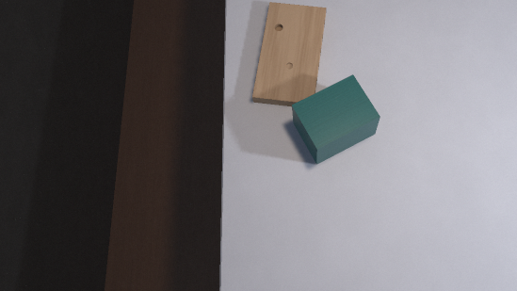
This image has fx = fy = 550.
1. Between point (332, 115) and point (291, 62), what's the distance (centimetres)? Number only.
12.1
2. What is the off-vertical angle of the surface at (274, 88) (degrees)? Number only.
90
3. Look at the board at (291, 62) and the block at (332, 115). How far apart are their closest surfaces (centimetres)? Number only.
0.5
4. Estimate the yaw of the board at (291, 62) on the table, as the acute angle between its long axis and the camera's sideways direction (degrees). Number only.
81
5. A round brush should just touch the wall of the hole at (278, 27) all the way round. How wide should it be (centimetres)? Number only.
1.2
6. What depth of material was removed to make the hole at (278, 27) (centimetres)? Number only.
0.9
